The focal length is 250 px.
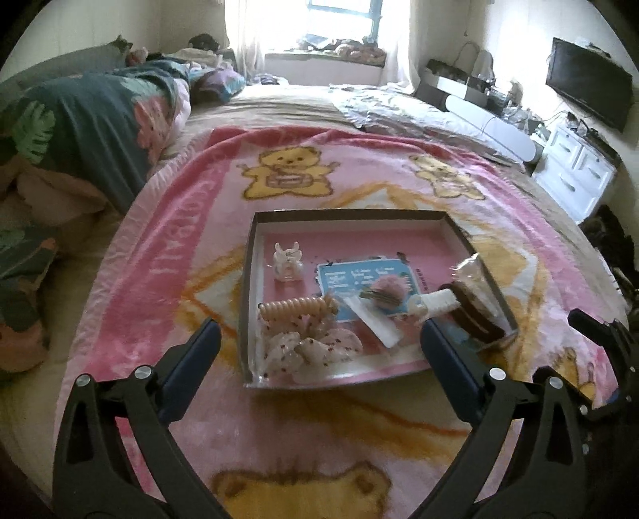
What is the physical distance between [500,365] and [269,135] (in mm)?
647

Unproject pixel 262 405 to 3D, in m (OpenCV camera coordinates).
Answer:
(-0.051, 0.135, 0.188)

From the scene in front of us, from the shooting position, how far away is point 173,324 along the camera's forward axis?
0.236 m

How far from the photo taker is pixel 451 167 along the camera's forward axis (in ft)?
1.911

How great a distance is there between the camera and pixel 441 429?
0.561ft

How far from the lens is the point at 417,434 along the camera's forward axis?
0.557 ft

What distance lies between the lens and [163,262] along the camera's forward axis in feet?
0.960

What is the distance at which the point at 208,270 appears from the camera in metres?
0.292

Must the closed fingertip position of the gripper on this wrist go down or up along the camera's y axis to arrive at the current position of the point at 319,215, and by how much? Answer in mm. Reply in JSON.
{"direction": "up", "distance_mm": 88}

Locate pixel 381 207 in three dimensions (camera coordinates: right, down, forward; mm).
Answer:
(107, -81, 408)

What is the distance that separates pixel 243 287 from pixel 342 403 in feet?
0.482

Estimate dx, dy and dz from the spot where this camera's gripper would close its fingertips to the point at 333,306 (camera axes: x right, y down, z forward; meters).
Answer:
(0.014, 0.015, 0.103)

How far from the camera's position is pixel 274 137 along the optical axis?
0.557m

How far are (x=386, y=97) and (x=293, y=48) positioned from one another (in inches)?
64.86

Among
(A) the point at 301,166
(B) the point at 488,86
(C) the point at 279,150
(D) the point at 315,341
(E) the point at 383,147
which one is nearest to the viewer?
(D) the point at 315,341

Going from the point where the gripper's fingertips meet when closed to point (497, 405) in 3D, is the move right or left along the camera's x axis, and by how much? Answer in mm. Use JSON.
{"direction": "right", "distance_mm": 54}

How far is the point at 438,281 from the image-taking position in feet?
0.989

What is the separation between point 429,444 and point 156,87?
0.717m

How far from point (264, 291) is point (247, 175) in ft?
0.903

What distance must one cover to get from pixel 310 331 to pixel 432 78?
286.2 cm

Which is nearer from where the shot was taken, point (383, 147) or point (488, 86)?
point (383, 147)

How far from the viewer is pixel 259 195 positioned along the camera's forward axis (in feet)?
1.333

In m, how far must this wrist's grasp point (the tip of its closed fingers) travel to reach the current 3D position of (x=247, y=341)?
0.106

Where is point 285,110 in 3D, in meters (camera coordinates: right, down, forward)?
(-0.131, -0.558, 0.835)

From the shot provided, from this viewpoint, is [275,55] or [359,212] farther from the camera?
[275,55]

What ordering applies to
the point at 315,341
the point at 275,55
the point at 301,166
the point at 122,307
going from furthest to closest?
the point at 275,55
the point at 301,166
the point at 122,307
the point at 315,341

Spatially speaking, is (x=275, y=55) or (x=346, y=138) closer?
(x=346, y=138)
